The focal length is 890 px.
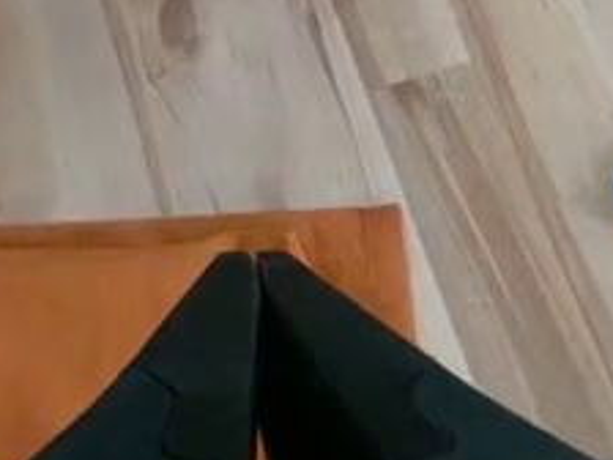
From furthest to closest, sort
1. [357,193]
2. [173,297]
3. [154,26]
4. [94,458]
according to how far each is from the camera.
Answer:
1. [154,26]
2. [357,193]
3. [173,297]
4. [94,458]

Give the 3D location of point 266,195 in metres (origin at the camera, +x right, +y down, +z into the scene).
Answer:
(-0.017, -0.014, 0.355)

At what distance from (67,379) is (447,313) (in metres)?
0.142

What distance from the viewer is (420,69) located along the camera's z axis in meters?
0.367

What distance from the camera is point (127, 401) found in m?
0.069

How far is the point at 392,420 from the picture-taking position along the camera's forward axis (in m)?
0.068

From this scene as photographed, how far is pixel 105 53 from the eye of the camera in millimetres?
377

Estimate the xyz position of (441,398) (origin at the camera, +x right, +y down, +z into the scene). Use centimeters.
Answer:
(1.0, 1.3, 7.2)

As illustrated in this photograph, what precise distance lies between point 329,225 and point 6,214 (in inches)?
5.25

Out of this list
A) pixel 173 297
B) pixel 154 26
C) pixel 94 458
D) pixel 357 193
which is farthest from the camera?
pixel 154 26

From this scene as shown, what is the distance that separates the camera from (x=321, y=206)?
353 mm

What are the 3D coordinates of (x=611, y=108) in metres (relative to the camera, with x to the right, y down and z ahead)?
(0.115, -0.048, 0.357)

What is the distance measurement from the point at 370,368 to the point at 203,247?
265 millimetres

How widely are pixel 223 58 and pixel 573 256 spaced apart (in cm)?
15.7

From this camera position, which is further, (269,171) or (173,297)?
(269,171)

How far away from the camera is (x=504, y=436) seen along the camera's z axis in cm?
6.7

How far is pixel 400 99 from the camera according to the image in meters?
0.364

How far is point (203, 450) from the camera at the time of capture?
0.062 meters

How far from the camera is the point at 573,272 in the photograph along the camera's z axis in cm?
34.0

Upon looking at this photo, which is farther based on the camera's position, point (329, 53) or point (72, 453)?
point (329, 53)

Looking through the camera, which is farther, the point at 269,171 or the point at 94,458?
the point at 269,171

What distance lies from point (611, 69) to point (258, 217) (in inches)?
5.88
